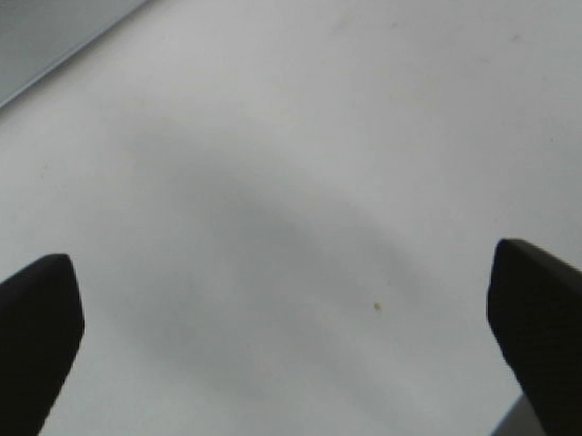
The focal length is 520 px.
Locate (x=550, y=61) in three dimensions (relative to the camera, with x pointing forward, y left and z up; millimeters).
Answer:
(342, -171, 103)

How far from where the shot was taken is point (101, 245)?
28.6 cm

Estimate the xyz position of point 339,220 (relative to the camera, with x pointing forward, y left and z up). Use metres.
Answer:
(0.301, -0.028, -0.001)

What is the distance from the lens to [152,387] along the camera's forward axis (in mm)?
269

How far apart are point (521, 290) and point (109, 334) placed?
0.725ft

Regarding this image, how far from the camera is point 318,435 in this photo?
0.27 meters

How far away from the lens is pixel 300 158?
0.31m

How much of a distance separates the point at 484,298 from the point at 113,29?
27.5 centimetres

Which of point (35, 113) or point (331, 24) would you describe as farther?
point (331, 24)

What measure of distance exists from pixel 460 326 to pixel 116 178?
0.21 metres

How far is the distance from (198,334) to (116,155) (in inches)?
4.41

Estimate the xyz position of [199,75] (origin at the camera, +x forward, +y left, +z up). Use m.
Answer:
(0.319, 0.057, 0.088)

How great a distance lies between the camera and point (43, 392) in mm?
106

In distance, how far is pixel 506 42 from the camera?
343 millimetres

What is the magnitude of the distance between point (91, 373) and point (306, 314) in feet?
0.37

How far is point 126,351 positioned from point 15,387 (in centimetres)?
18.4

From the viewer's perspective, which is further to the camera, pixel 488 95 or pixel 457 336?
pixel 488 95

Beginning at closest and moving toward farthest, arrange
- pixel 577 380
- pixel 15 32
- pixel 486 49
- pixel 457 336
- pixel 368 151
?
pixel 577 380 → pixel 15 32 → pixel 457 336 → pixel 368 151 → pixel 486 49

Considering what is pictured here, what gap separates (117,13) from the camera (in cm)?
30.9

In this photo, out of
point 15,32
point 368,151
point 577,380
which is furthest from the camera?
point 368,151

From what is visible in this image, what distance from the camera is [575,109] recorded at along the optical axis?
0.33 metres

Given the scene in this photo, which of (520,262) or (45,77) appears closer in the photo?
(520,262)

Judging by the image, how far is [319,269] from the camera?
0.29 metres
